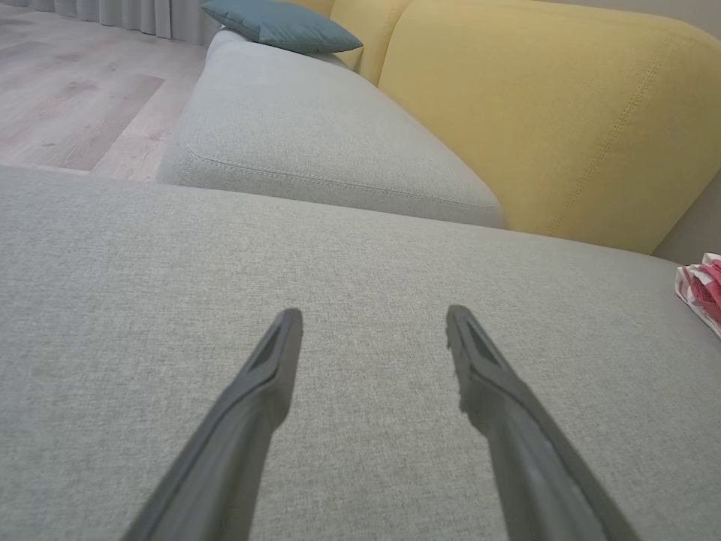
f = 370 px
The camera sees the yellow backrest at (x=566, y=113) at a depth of 604 millimetres.
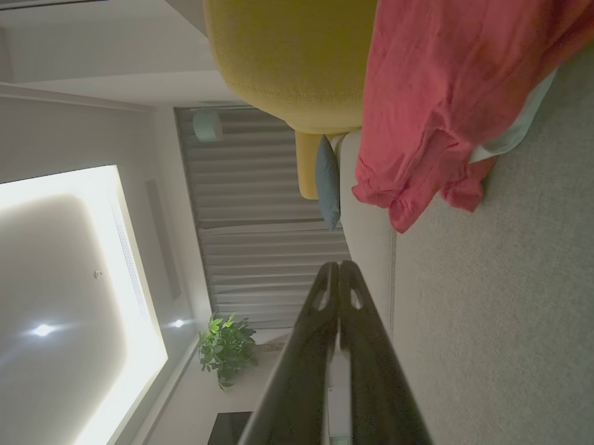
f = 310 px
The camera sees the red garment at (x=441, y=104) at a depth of 131 millimetres.
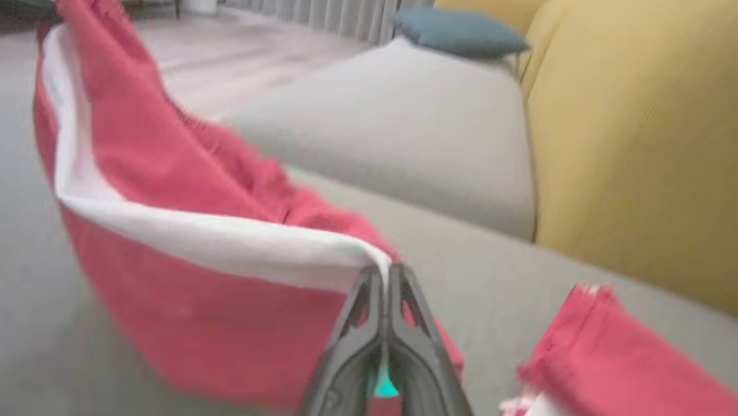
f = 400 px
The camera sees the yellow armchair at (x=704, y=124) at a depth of 419 millimetres.
